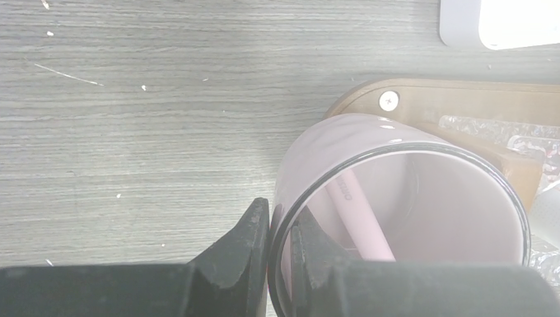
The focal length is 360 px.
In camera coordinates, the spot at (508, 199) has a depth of 11.7 centimeters.
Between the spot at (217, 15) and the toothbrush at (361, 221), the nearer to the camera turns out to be the toothbrush at (361, 221).
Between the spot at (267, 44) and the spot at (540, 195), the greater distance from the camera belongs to the spot at (267, 44).
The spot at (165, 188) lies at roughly 23.4 centimeters from the camera.
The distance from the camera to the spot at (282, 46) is 21.6 centimeters.
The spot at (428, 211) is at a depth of 17.2 centimeters.
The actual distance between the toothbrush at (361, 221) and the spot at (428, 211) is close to 4.2 centimeters.
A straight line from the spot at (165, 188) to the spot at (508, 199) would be 19.2 centimeters long.
